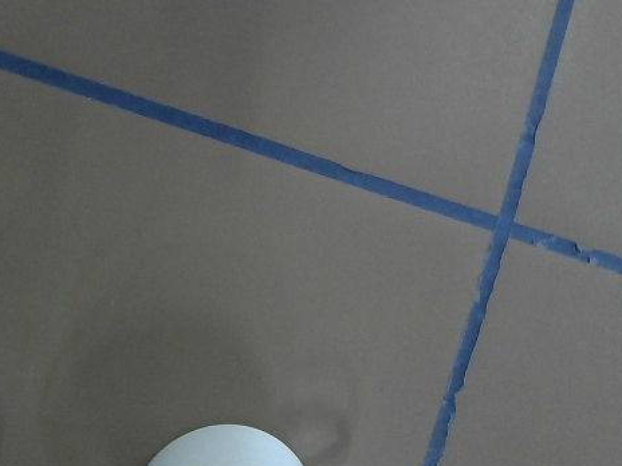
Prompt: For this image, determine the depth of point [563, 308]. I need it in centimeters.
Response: 36.8 cm

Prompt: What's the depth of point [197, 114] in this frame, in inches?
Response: 13.5 in

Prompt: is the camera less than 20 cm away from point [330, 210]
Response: no

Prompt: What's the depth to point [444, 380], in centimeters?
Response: 35.8 cm

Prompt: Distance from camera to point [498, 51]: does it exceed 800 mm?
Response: no

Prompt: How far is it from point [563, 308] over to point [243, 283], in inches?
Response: 7.4 in

